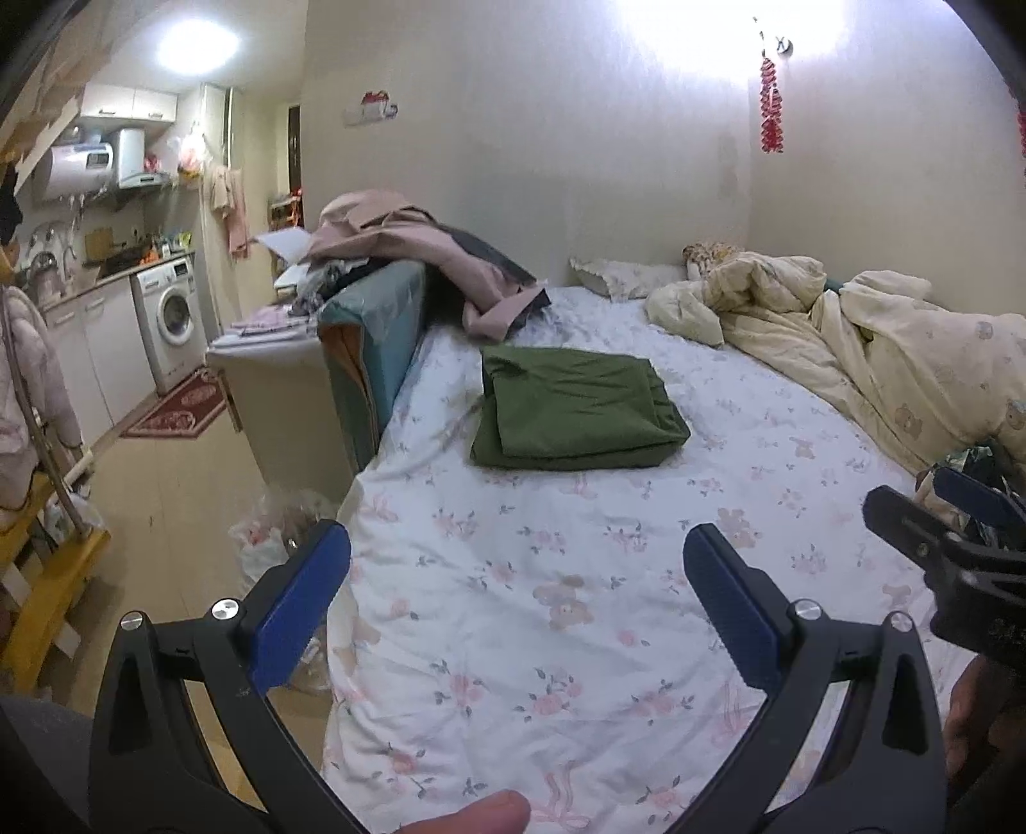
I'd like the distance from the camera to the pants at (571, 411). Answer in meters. ~0.552 meters
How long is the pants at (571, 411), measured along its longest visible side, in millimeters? ~308 millimeters
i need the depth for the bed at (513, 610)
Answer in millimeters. ~322 millimeters
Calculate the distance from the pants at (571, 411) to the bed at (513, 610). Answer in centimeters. ~30.2 centimeters
